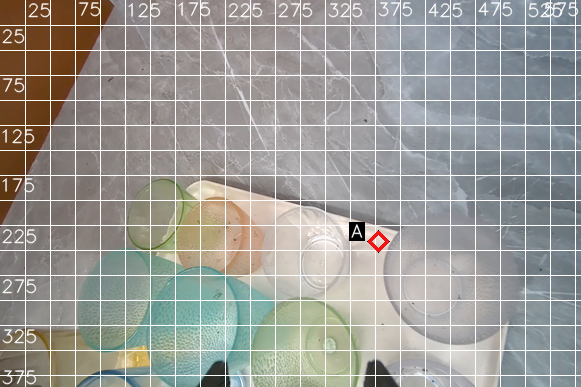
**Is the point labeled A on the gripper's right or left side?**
Right

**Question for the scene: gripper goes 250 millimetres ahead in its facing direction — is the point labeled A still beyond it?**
No

